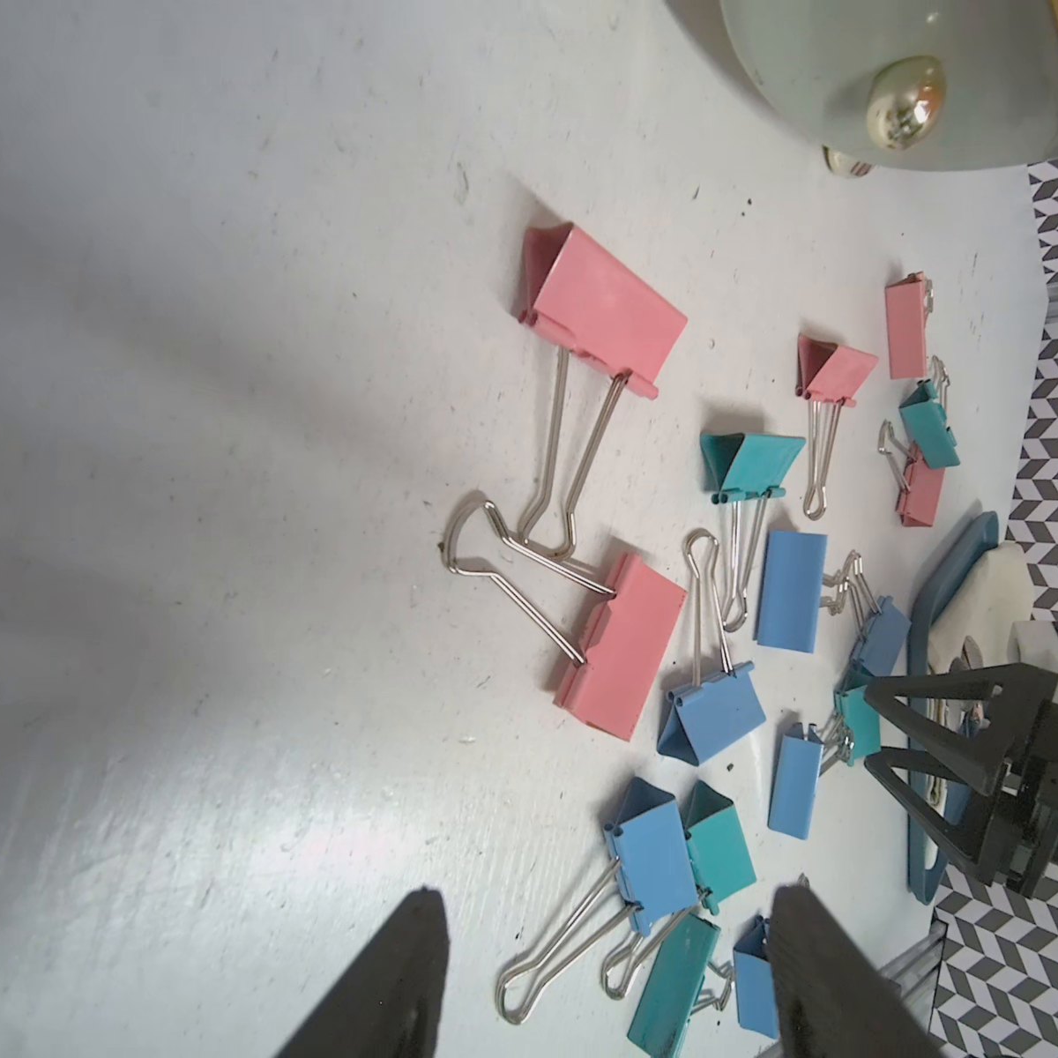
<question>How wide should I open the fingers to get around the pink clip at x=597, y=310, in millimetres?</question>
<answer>27 mm</answer>
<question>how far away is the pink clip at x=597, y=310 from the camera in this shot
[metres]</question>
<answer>0.166 m</answer>
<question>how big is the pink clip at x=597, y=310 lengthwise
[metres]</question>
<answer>0.052 m</answer>
